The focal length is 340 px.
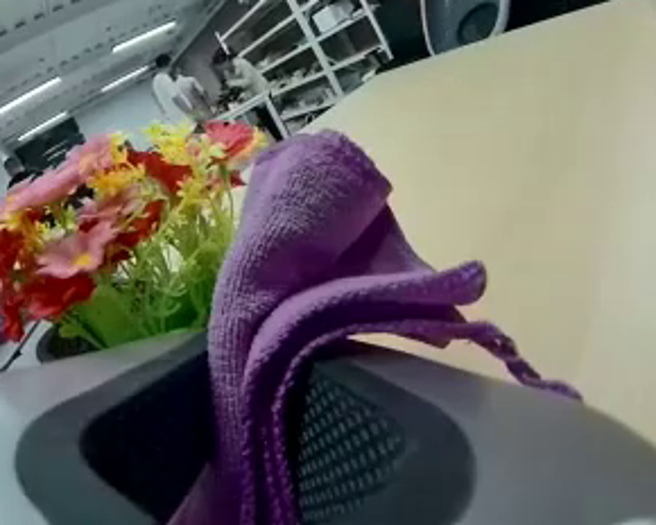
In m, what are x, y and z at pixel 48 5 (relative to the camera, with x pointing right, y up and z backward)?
(-3.102, 2.759, -2.286)

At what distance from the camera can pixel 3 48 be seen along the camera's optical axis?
224.1 centimetres

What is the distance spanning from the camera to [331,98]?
4651 mm

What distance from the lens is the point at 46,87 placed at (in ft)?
11.545

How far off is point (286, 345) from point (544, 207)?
0.256 meters

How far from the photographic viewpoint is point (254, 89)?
3.816m

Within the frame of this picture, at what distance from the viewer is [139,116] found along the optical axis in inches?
175.31

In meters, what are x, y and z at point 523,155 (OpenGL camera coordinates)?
(0.204, 0.098, -0.328)

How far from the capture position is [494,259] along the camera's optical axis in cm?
25.4

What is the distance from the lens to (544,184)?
28.1cm

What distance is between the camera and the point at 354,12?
3321mm

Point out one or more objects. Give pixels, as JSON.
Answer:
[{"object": "purple cloth", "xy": [295, 272]}]

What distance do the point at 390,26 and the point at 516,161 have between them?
354.3 cm
